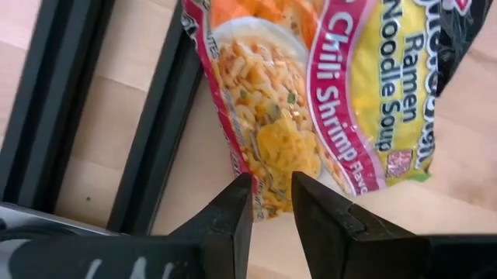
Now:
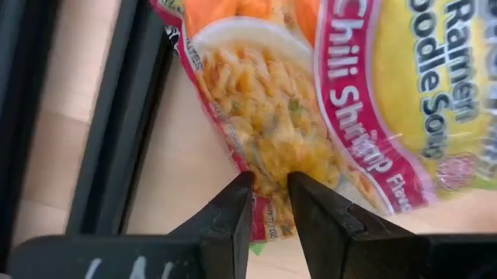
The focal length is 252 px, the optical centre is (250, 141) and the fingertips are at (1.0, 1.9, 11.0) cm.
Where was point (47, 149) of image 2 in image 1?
[96, 110]
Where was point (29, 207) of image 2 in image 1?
[76, 162]
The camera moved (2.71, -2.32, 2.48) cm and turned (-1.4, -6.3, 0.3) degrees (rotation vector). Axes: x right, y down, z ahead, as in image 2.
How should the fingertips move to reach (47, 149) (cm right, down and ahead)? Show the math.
Same point in image 1: (96, 110)
Lens distortion: small
With the camera's turn undone = (96, 110) rotated by (1.4, 6.3, -0.3) degrees = (131, 106)
Disparity in x = 131 - 47 = 84 px
Pixels from centre = 131 - 250 = -119 px
Depth = (focal length * move right - pixels from centre * move ahead) / disparity = (252 * 2.71 - (-119) * 2.48) / 84 = (682.92 - (-295.12)) / 84 = 978.04 / 84 = 11.6 cm
Right of the camera ≈ -9.5 cm
Down from the camera ≈ 0.4 cm
From the fingertips = (right, down, depth) - fingertips = (-9.5, 0.4, 11.6) - (1.0, 1.9, 11.0) = (-10.5, -1.5, 0.6) cm
Would the fingertips close on that exact spot? no
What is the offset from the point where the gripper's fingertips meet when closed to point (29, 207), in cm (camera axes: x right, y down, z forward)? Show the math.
Same point in image 1: (76, 162)
Lens distortion: small
With the camera's turn undone = (76, 162) rotated by (1.4, 6.3, -0.3) degrees = (115, 155)
Disparity in x = 115 - 29 = 86 px
Pixels from centre = 115 - 250 = -135 px
Depth = (focal length * move right - pixels from centre * move ahead) / disparity = (252 * 2.71 - (-135) * 2.48) / 86 = (682.92 - (-334.8)) / 86 = 1017.72 / 86 = 11.8 cm
Right of the camera ≈ -10.5 cm
Down from the camera ≈ 3.1 cm
From the fingertips = (right, down, depth) - fingertips = (-10.5, 3.1, 11.8) - (1.0, 1.9, 11.0) = (-11.5, 1.2, 0.8) cm
Would the fingertips close on that exact spot? no
